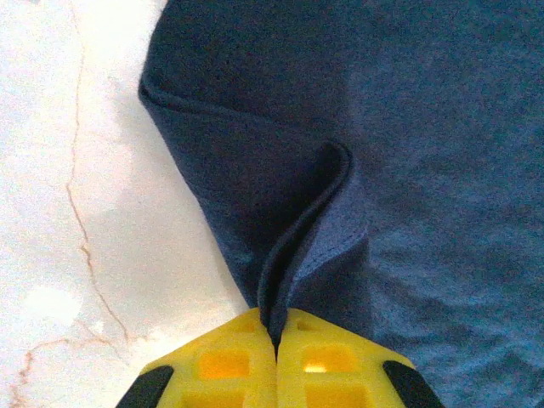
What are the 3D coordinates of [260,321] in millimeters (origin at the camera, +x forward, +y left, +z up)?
(83, 3, -29)

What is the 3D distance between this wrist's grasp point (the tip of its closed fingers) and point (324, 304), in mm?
23

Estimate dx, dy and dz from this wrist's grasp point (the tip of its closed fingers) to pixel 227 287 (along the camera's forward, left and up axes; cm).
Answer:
(1.1, 1.6, 0.9)

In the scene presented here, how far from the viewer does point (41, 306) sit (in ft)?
0.298

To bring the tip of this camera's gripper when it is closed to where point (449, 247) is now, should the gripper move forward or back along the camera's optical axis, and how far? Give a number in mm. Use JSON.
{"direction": "forward", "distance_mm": 32}

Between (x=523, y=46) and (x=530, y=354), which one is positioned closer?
(x=523, y=46)

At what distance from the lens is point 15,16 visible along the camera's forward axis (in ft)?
0.249

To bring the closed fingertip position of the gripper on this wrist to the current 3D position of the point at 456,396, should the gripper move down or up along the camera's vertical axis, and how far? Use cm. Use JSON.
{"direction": "down", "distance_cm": 4.8}

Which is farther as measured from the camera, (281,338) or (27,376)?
(27,376)

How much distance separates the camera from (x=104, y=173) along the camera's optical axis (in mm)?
88

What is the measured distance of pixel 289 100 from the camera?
10.0cm

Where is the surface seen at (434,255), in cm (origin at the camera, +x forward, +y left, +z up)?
(12.4, -6.0, -1.9)

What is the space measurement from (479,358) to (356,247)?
0.083m

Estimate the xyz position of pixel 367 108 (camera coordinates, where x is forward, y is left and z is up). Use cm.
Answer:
(10.7, -3.0, 3.0)

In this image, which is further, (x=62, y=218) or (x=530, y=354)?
(x=530, y=354)

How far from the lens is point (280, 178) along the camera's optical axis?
10.0cm

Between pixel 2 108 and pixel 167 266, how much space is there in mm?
56

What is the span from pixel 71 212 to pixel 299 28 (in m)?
0.081

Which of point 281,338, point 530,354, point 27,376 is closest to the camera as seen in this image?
point 281,338

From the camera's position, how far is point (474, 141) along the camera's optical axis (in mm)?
120

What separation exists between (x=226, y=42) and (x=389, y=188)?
6.9cm

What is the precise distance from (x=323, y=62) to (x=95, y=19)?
0.202 feet

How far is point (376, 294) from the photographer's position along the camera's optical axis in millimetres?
119

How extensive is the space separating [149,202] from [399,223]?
8.3 centimetres

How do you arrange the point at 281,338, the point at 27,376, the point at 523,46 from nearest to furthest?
1. the point at 281,338
2. the point at 27,376
3. the point at 523,46

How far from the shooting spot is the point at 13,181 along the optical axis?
0.083m

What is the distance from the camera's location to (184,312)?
0.335ft
